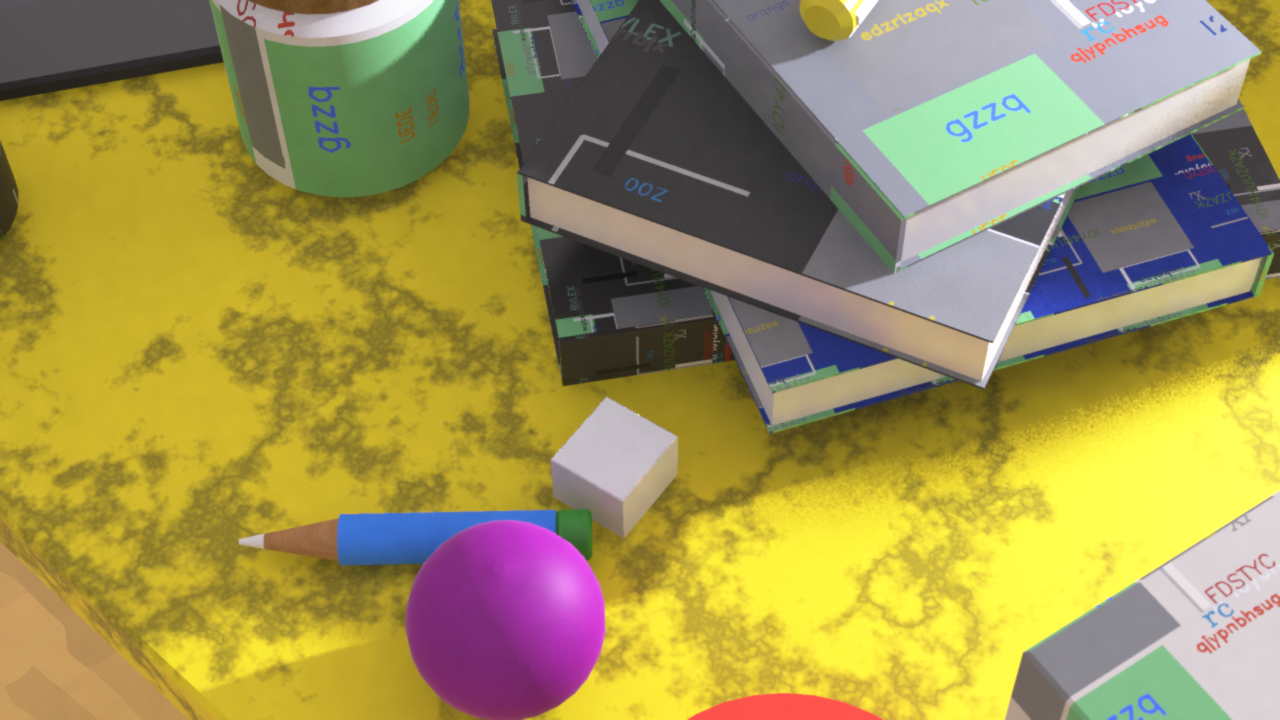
What's the z-distance of the ball at (505,620) from the camera?
1) 6.3 in
2) 21.9 in
3) 11.7 in
4) 3.3 in
2
Estimate the distance that separates the ball at (505,620) and the block at (615,466).
1) 3.3 in
2) 1.6 in
3) 0.8 in
1
i need the depth for the block at (615,466)
1) 24.7 in
2) 11.3 in
1
please estimate depth for the marker at (410,534)
1) 13.2 in
2) 83.6 in
3) 24.4 in
4) 45.2 in
3
Report the depth value at the spot at (585,231).
1) 46.7 in
2) 25.4 in
2
Which of the spot at (1179,598) and the spot at (941,197) is at the front, depth-wise?
1) the spot at (1179,598)
2) the spot at (941,197)
1
How far is it from the spot at (589,507) over to the spot at (1179,598)?
1) 11.2 in
2) 24.5 in
1
what depth is the spot at (1213,718) at
1) 31.0 in
2) 14.2 in
3) 6.5 in
4) 67.9 in
2
